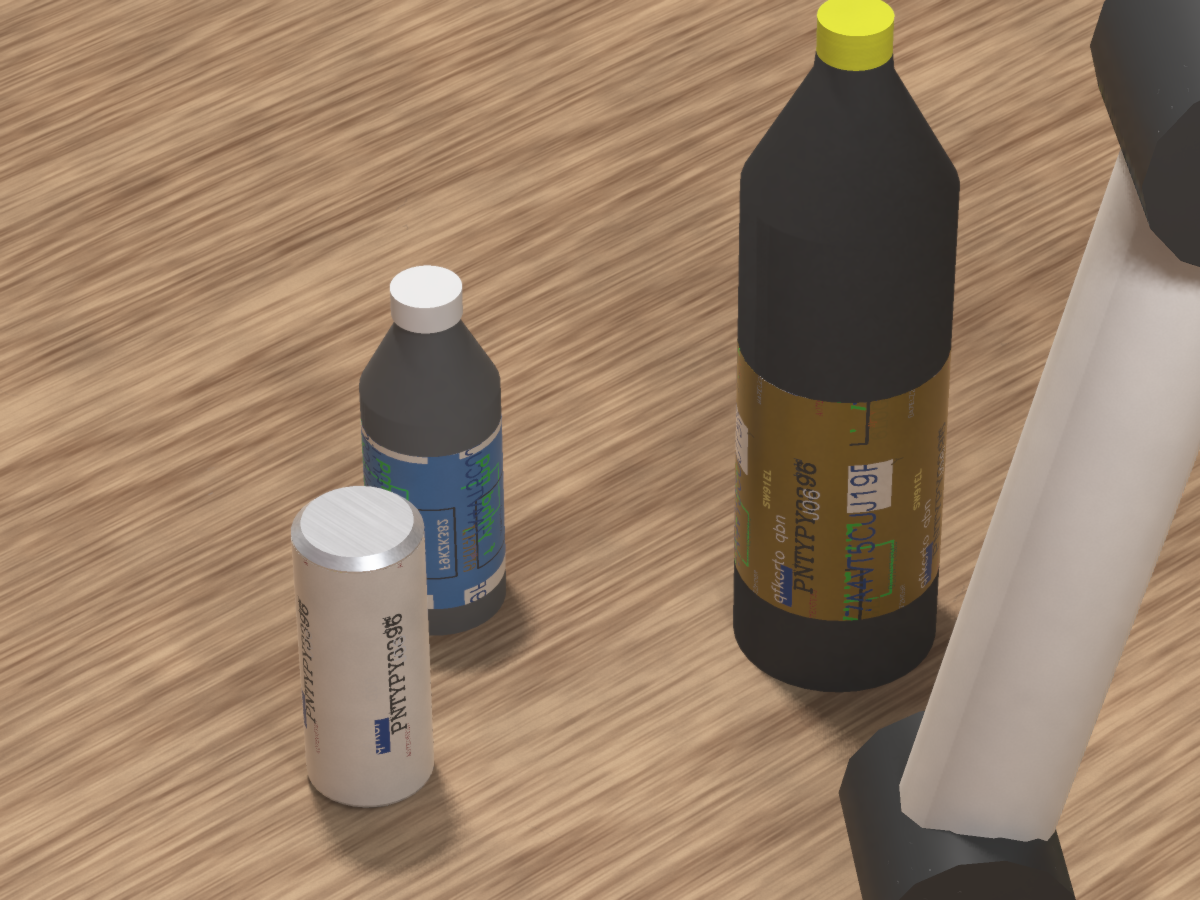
depth of the bottle at x=843, y=369
Report lengths in meters. A rough figure will do.
Answer: 1.7 meters.
Checking: how far is the can at x=363, y=645 from my camera right now? Report lengths in meters. A rough figure will do.
Answer: 1.7 meters.
The spot at x=1039, y=709 is how far from the camera? Report lengths in meters. A rough figure will do.
Answer: 1.4 meters.
Please report the distance between the lens and the spot at x=326, y=683. Report lengths in meters. A rough figure will do.
Answer: 1.7 meters.
